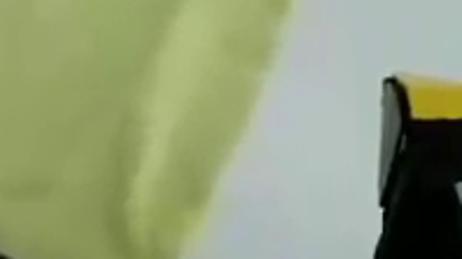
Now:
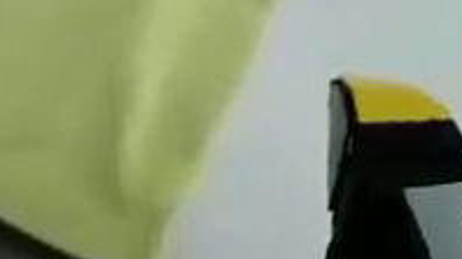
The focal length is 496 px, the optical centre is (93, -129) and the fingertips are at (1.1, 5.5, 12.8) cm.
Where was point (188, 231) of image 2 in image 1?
out of view
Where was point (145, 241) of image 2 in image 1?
out of view
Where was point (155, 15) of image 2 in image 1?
[160, 75]
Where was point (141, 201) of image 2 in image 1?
[147, 247]
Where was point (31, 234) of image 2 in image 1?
out of view
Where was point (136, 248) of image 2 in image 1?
out of view
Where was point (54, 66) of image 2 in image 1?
[63, 122]
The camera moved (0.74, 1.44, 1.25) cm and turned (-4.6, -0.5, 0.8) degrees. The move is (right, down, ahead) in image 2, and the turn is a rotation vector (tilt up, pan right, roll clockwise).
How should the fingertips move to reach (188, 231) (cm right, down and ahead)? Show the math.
Match in image 1: out of view, so can't triangulate
Depth ≈ 15.1 cm
Right of the camera ≈ 3.6 cm
Down from the camera ≈ 13.8 cm
From the fingertips = (right, down, depth) - fingertips = (3.6, 13.8, 15.1) - (1.1, 5.5, 12.8) = (2.5, 8.3, 2.3) cm
Is that point where the fingertips would close? no
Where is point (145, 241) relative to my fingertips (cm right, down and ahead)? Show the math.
Match in image 1: out of view, so can't triangulate
Depth ≈ 14.4 cm
Right of the camera ≈ 1.9 cm
Down from the camera ≈ 13.5 cm
From the fingertips = (right, down, depth) - fingertips = (1.9, 13.5, 14.4) - (1.1, 5.5, 12.8) = (0.8, 8.0, 1.6) cm
Is that point where the fingertips would close? no
